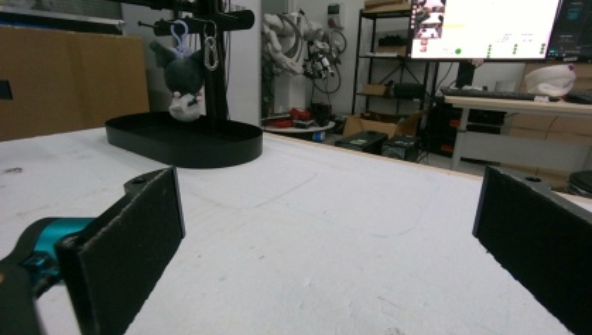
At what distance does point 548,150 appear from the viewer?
5.064 ft

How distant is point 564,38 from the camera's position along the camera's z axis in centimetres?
134.0

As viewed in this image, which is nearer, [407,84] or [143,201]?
[143,201]

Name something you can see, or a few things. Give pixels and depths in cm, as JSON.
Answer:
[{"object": "plush toy", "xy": [181, 75], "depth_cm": 48.6}]

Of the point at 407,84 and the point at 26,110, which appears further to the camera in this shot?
the point at 407,84

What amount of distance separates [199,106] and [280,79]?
275.5cm

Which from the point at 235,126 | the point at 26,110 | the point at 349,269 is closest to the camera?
the point at 349,269

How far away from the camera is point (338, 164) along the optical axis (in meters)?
0.422

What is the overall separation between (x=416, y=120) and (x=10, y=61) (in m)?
2.689

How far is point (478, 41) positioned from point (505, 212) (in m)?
1.696

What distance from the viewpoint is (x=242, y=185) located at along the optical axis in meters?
0.343

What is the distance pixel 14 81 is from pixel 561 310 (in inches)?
83.17

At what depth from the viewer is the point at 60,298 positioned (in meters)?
0.178

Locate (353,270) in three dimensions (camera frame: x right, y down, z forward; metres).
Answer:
(0.040, 0.070, 0.210)

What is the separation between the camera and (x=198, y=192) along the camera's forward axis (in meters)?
0.324

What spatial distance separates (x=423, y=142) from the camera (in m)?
2.769

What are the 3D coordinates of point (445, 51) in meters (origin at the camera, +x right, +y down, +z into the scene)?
(0.744, -0.576, 1.516)

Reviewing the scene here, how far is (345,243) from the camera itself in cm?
24.0
